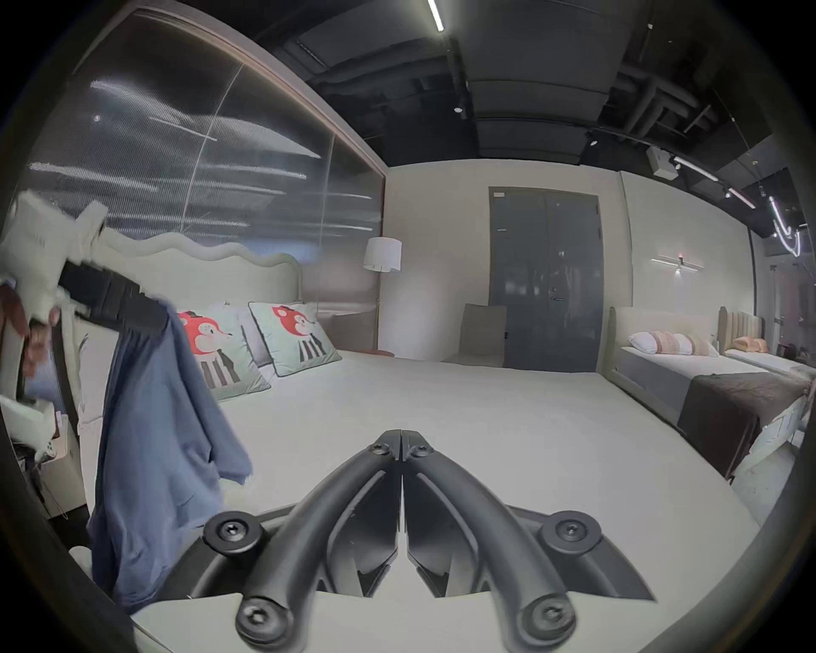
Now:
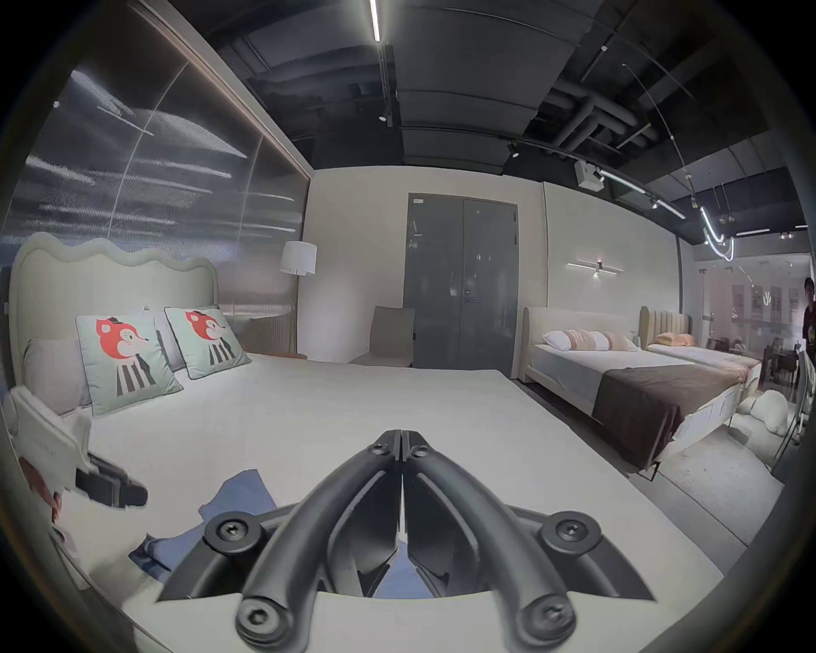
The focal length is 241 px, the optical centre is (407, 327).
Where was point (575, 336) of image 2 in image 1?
[661, 339]
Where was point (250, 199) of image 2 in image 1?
[328, 199]
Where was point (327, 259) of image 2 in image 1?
[410, 256]
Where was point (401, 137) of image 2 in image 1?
[475, 129]
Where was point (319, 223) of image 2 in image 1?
[398, 221]
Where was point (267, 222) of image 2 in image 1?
[347, 220]
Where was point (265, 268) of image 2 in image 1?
[348, 265]
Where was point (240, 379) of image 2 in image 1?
[330, 377]
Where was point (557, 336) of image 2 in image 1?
[643, 338]
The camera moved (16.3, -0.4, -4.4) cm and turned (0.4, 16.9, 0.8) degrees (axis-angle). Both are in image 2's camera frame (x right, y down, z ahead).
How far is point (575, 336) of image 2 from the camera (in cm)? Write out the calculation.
In image 1: (661, 339)
Lens distortion: too large to triangulate
Depth ≈ 231.6 cm
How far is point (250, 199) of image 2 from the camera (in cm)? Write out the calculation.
In image 1: (328, 199)
Lens distortion: too large to triangulate
Depth ≈ 171.7 cm
